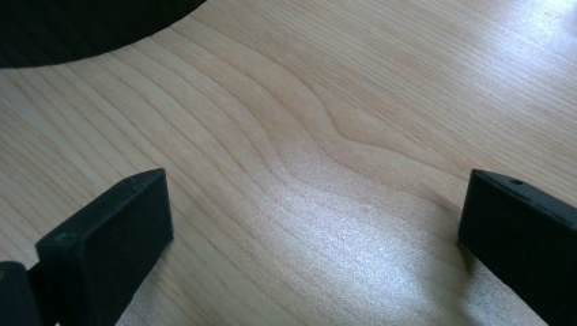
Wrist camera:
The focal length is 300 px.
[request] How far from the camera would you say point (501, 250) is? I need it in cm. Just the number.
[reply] 7.2
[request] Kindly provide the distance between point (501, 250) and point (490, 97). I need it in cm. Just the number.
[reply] 7.6
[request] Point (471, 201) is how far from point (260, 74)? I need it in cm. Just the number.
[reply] 9.2
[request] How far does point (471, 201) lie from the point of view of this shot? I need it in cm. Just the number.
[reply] 8.0
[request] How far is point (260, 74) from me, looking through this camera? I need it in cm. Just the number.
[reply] 12.7
